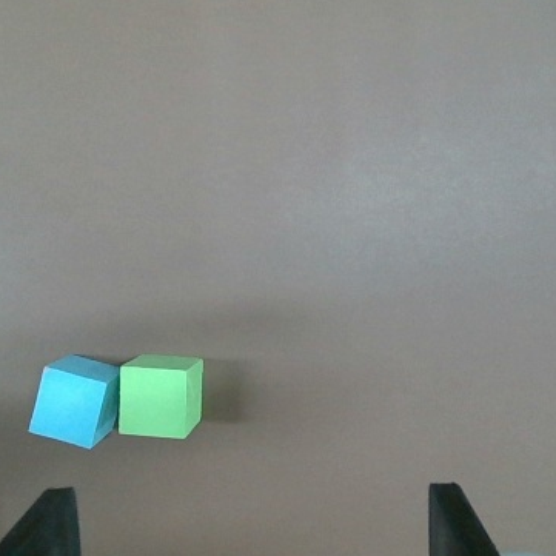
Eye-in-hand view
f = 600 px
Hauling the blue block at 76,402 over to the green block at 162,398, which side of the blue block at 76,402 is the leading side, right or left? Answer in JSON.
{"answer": "right"}
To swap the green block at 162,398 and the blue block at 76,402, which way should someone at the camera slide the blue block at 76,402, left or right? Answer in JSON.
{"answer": "right"}
